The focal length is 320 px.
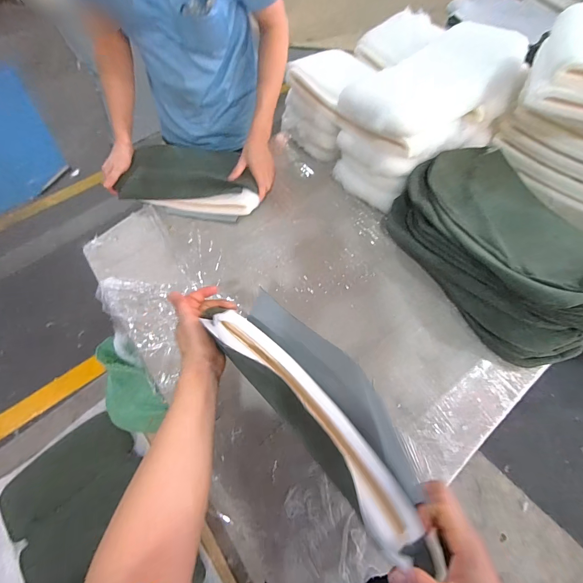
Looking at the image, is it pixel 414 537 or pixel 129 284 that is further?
pixel 129 284

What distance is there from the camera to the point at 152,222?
36.34 inches

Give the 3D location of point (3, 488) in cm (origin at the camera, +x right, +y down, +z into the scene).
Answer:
(-103.9, 71.2, 117.3)

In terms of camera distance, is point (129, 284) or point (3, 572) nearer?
point (129, 284)

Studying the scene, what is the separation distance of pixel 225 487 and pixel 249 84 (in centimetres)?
98.1

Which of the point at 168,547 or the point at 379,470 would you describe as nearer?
the point at 168,547

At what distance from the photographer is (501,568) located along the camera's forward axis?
41.71 inches

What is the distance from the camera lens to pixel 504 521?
1126 millimetres

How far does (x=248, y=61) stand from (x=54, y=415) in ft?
5.259

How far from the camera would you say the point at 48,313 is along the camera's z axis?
169.3 cm

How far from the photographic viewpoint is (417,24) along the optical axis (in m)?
0.875

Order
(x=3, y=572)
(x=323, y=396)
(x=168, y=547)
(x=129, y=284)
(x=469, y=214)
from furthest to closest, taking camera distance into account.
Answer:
(x=3, y=572), (x=129, y=284), (x=469, y=214), (x=323, y=396), (x=168, y=547)

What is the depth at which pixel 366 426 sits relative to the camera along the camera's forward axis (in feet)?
1.397

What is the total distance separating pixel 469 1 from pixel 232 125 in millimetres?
1044

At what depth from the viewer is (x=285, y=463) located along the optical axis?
1.976 ft

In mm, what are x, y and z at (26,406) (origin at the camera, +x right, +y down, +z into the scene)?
(-1227, 535, 1503)

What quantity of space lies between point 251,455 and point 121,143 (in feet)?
2.887

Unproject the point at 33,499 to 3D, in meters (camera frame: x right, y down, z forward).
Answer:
(-0.936, 0.755, 1.180)

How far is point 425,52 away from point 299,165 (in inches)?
17.00

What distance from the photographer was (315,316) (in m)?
0.751

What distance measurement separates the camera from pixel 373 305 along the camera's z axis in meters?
0.749

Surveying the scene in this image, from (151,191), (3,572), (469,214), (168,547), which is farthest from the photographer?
(3,572)

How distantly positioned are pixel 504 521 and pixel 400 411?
37.01 inches
